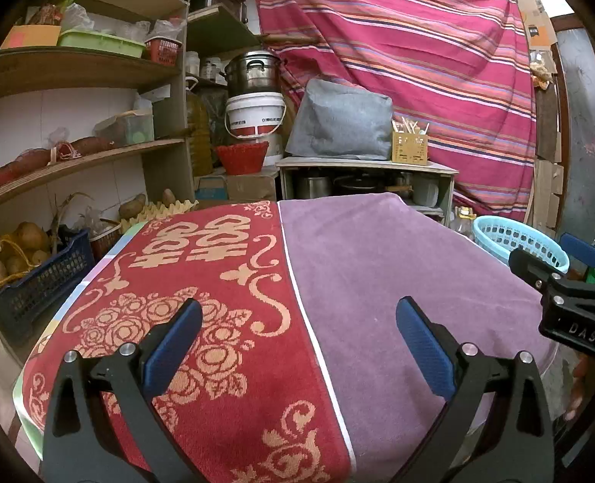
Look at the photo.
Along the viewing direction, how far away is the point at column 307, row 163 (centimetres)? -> 88 centimetres
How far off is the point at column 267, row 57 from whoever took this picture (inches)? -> 34 inches
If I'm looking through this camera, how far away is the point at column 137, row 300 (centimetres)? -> 25 centimetres
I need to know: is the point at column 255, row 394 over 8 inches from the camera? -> no
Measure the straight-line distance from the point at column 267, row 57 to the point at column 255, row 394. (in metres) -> 1.22 metres
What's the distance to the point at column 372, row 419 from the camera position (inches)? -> 5 inches
